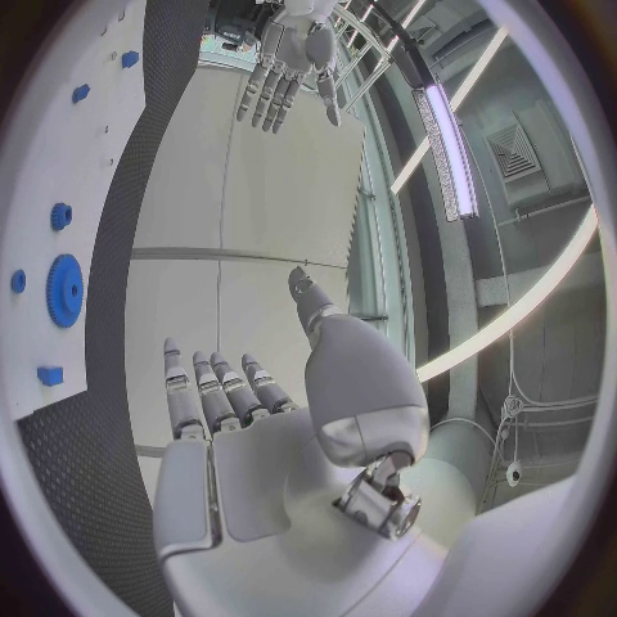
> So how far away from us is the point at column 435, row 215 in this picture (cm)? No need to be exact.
The camera is 173 cm from the point at column 435, row 215.
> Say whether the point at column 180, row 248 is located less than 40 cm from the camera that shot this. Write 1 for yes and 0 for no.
0
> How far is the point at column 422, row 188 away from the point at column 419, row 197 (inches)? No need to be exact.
5 in or so.
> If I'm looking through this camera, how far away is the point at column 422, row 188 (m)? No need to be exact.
I'd say 1.84 m.
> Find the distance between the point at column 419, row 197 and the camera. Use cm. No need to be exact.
That's 188 cm.
